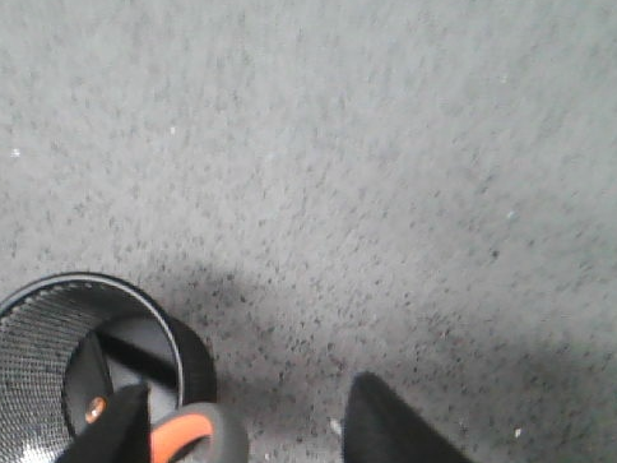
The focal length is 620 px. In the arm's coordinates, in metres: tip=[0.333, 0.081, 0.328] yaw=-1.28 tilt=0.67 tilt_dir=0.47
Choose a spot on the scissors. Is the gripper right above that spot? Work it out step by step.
Scissors: at (200, 420)
Spot straight below the gripper: (310, 440)
Offset right in the picture ≈ -0.020 m
Offset up in the picture ≈ 0.004 m
Picture right, in the arm's axes = (cos(yaw), sin(yaw)) = (cos(-1.28), sin(-1.28)) = (0.287, -0.958)
Picture up, in the arm's axes = (-sin(yaw), cos(yaw)) = (0.958, 0.287)
Move = offset right × picture right + offset up × picture up = -0.020 × (0.287, -0.958) + 0.004 × (0.958, 0.287) = (-0.002, 0.020) m
New position = tip + move = (0.333, 0.081) + (-0.002, 0.020) = (0.331, 0.101) m
Length of the move = √((-0.002)² + 0.020²) = 0.02010 m
Lined up (within 0.02 m)? 0.02010 ≥ 0.02, so no
